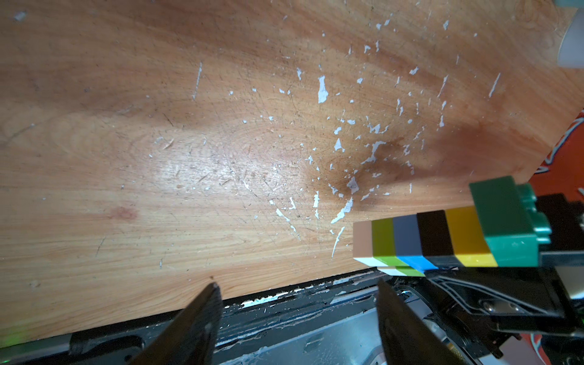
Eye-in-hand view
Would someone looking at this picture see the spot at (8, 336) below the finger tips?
yes

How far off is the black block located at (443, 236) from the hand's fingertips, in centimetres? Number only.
13.5

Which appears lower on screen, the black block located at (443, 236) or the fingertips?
the fingertips

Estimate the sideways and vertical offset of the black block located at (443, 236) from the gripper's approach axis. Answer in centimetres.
11.7 right; 2.5 down

